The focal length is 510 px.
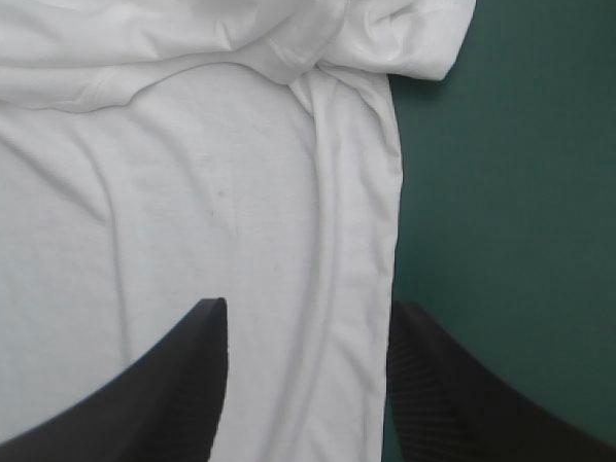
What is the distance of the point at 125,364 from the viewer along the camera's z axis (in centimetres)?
33.9

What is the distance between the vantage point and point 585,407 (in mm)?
307

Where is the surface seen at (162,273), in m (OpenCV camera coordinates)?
(-0.096, 0.028, 0.337)

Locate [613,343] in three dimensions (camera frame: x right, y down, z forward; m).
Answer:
(0.177, 0.065, 0.304)

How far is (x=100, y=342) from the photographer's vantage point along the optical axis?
13.40 inches

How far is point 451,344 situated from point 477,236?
9.09 inches

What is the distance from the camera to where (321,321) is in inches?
12.09

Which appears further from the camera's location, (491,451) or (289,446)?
(289,446)

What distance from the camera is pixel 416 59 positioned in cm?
29.5

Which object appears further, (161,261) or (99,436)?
(161,261)

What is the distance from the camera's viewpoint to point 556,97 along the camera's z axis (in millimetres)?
309

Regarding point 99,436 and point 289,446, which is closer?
point 99,436

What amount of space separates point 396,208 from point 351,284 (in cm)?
5.6

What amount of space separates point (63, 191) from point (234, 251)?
133mm

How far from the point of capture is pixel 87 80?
1.117 ft

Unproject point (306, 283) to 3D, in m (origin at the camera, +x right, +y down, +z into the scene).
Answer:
(-0.001, 0.032, 0.317)

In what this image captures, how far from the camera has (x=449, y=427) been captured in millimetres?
80

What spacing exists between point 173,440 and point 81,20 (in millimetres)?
335

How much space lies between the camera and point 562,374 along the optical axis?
1.013 feet

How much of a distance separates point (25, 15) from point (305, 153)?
21.9 cm

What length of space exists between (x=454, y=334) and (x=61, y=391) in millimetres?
260
